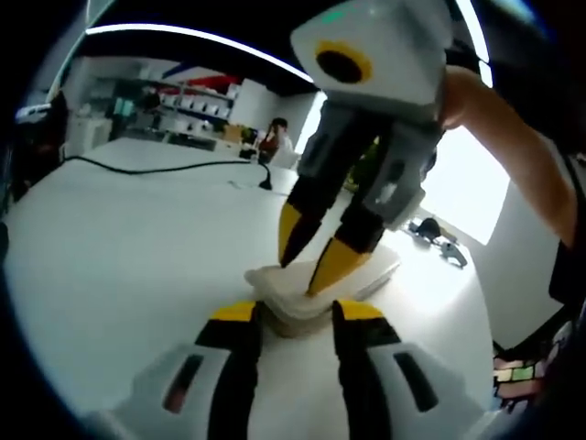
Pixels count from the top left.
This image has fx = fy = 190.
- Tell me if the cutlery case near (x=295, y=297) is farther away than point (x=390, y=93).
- yep
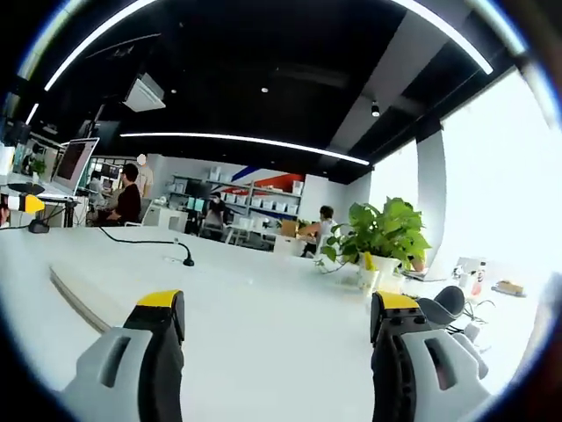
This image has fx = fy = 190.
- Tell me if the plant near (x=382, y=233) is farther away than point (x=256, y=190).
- nope
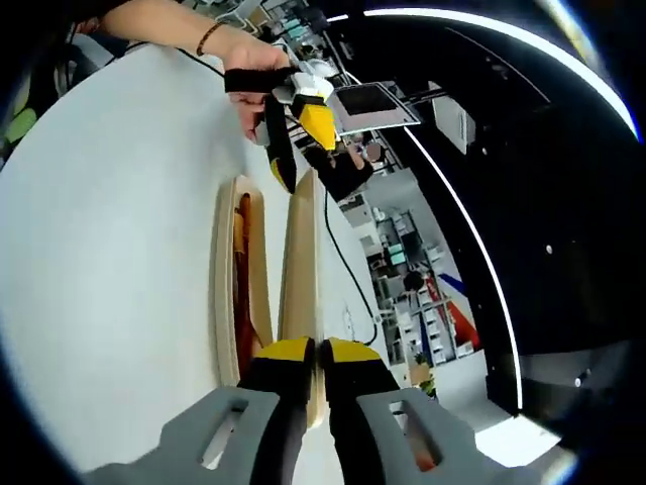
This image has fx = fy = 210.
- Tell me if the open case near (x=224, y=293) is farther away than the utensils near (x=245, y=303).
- nope
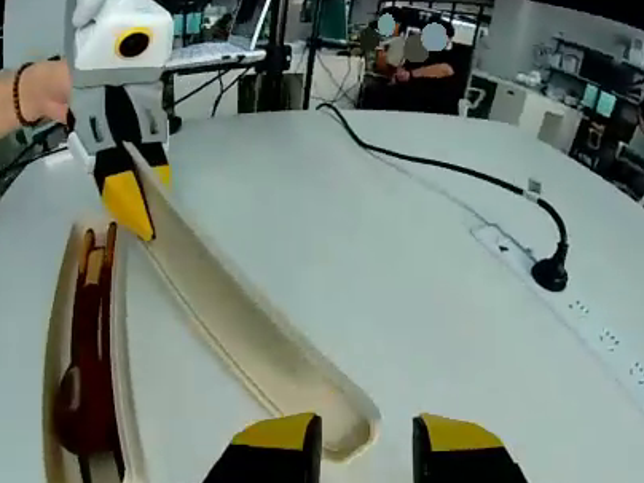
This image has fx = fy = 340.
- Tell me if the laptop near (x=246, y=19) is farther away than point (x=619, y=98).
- nope
